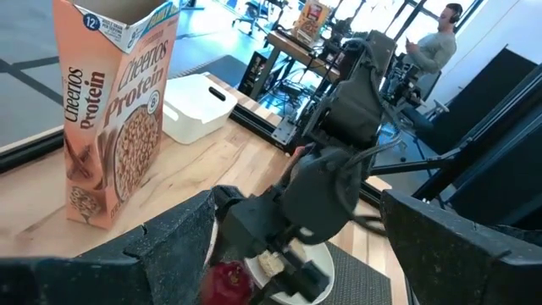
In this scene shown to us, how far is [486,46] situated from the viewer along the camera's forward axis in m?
3.969

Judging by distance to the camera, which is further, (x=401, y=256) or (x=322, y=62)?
(x=322, y=62)

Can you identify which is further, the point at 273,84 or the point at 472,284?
the point at 273,84

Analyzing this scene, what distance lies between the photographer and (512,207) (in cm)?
263.7

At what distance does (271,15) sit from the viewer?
14.558 ft

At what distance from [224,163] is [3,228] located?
380 mm

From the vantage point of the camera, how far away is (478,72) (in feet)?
13.427

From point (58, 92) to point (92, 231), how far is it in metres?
1.777

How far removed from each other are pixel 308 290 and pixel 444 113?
4851mm

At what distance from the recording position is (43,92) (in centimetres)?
164.2

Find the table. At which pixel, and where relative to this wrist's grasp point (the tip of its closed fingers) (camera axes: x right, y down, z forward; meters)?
(199, 176), offset (-0.165, 0.025, 0.461)

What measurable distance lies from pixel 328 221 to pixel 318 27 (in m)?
2.166

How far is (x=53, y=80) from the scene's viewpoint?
176.2 centimetres

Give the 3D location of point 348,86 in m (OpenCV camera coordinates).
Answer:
(0.084, -0.076, 0.306)

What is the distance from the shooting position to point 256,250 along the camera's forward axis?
10.59 inches

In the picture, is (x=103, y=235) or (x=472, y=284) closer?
(x=472, y=284)

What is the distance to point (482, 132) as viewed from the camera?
2.066ft

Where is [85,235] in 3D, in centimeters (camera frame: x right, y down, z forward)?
(-26.4, 11.2, 38.2)
